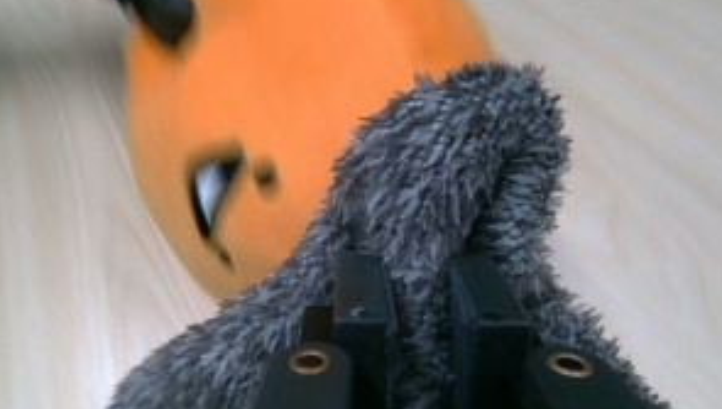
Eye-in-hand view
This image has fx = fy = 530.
Find the distance between the spot at pixel (495, 309) and the camera. (Unit: cm)
=> 7.3 cm
What depth does the camera see the spot at pixel (588, 148) at? (Unit: cm)
=> 23.6 cm
closer to camera: the spot at pixel (270, 219) or the spot at pixel (595, 67)?
=> the spot at pixel (270, 219)
depth from camera for the spot at pixel (216, 3)
(Unit: cm)
=> 14.9 cm
the camera and the spot at pixel (219, 148) more than 10 cm apart? Reply YES or NO.
=> YES
How far is the spot at pixel (495, 309) located from the spot at pixel (270, 219)? (Unit: cm)
=> 6.9 cm
